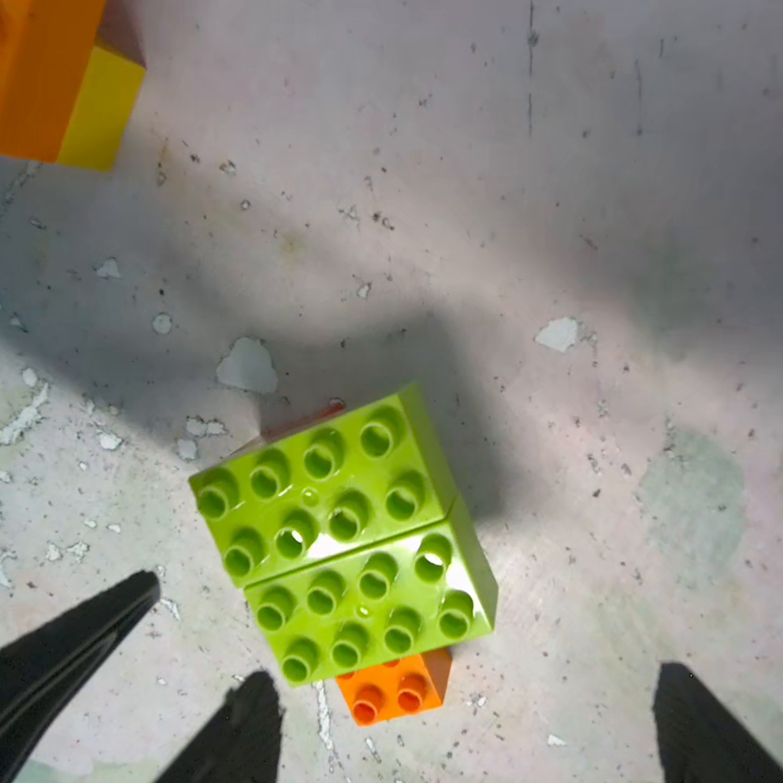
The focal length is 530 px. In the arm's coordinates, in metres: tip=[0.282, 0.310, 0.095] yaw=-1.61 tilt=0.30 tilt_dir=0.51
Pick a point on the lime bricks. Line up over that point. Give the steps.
Lime bricks: pixel (345, 544)
Where the gripper would land: (496, 496)
Gap right in the image ≈ -0.034 m
Gap up in the image ≈ 0.003 m
Image right, in the arm's axes = (cos(yaw), sin(yaw)) = (cos(-1.61), sin(-1.61)) = (-0.039, -0.999)
Image up, in the arm's axes = (-sin(yaw), cos(yaw)) = (0.999, -0.039)
Move = gap right * image right + gap up * image up = -0.034 * (-0.039, -0.999) + 0.003 * (0.999, -0.039) = (0.004, 0.034) m
New position = tip + move = (0.282, 0.310) + (0.004, 0.034) = (0.286, 0.344) m
Length of the move = sqrt(0.004^2 + 0.034^2) = 0.034 m
Already lined up (within 0.02 m)? 0.034 >= 0.02, so no
